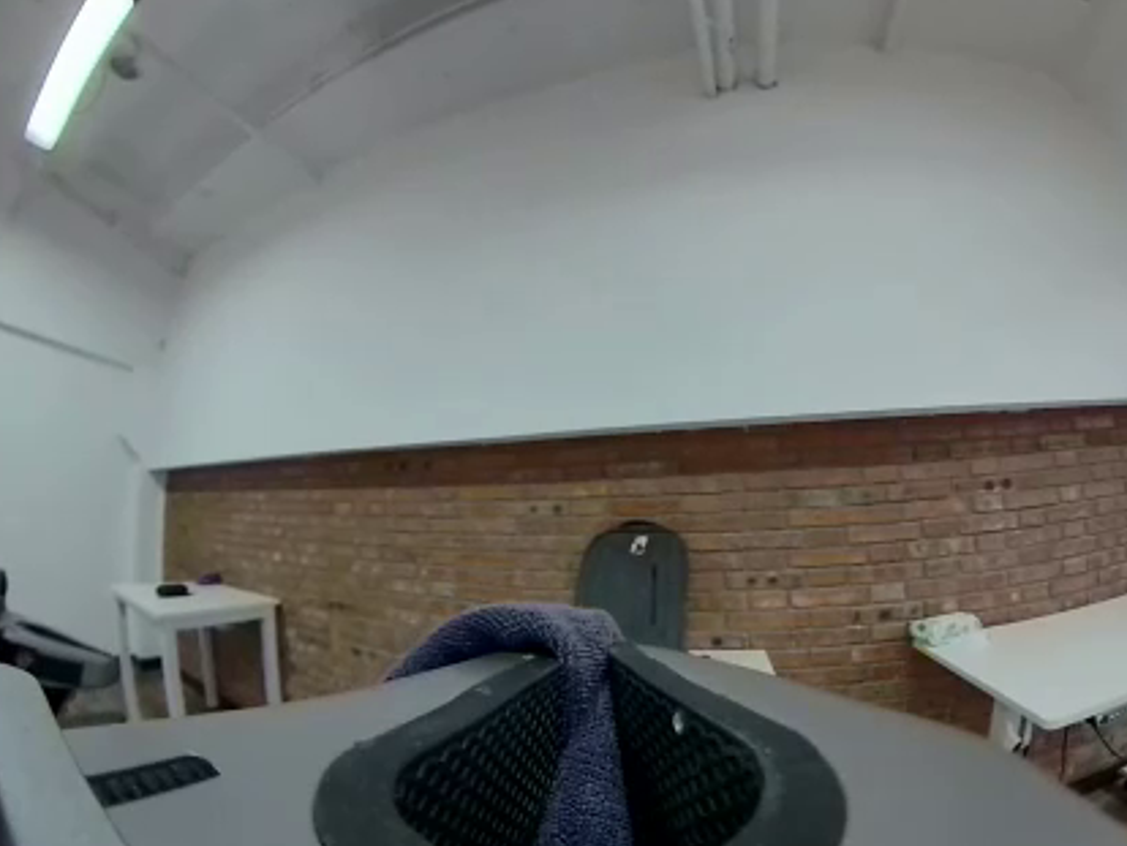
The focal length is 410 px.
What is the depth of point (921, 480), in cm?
101.8
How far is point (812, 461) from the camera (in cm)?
112.8
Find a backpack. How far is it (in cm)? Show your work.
Location: (632, 569)
Endpoints: (578, 581), (687, 586)
Size in the image = √((687 - 578)² + (586 - 581)²) = 109 px
Physical size ≈ 28.6 cm
Distance = focal length × physical size / size in the image = 410 × 28.6 / 109 = 107.6 cm
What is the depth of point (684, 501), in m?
1.220
